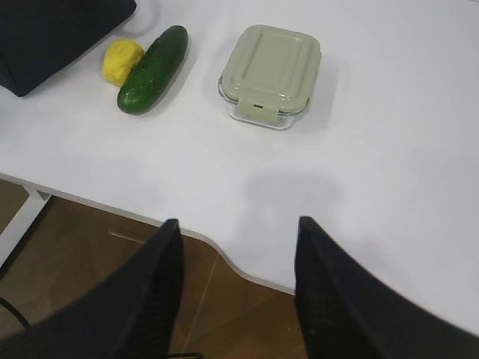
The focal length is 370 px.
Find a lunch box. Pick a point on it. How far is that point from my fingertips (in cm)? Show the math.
Where the fingertips would meet: pixel (237, 242), depth ≈ 12.1 cm
Lunch box: pixel (272, 74), depth ≈ 43.5 cm
Forward = object depth − fingertip depth = 43.5 − 12.1 = 31.4 cm
Right of the fingertips ≈ 3.8 cm
Down from the fingertips ≈ -13.4 cm
Straight-line distance = √(forward² + right² + down²) = √(31.4² + 3.8² + (-13.4)²) = 34.4 cm
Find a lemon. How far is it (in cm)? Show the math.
Location: (122, 61)
Edges: (105, 80), (133, 41)
Apparent size = √((133 − 105)² + (80 − 41)²) = 48 px
Physical size ≈ 6.2 cm
Depth = focal length × physical size / apparent size = 370 × 6.2 / 48 = 47.8 cm
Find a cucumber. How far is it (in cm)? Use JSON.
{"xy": [153, 69], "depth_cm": 45.3}
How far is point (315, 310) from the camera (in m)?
0.09
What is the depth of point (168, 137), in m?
0.45
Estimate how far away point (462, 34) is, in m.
0.62
